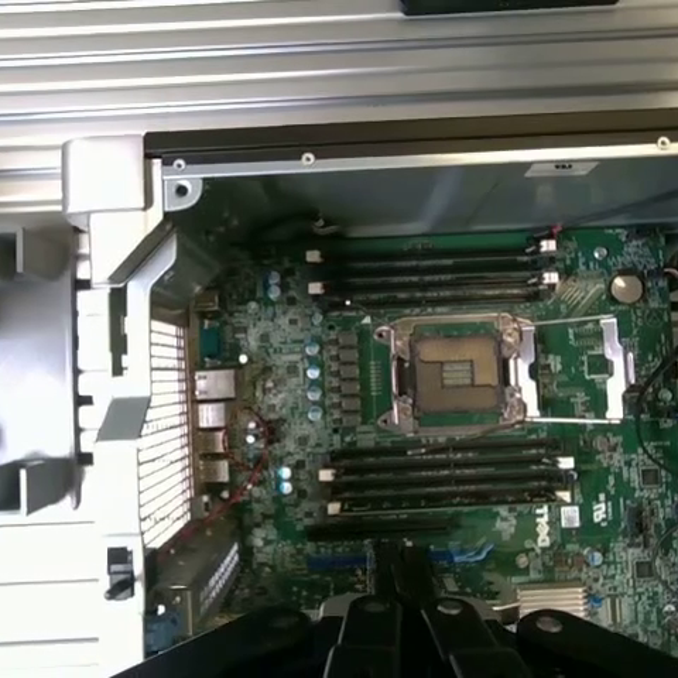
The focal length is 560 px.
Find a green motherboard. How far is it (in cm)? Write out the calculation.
Location: (555, 526)
Edge pixels: (228, 455), (636, 442)
Size in pixels = sqrt((636 - 228)^2 + (455 - 442)^2) = 408 px
Physical size ≈ 26.4 cm
Distance from the camera = focal length * physical size / size in pixels = 560 * 26.4 / 408 = 36.2 cm
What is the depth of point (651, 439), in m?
0.360
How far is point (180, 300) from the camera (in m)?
0.286
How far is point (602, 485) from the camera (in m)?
0.359
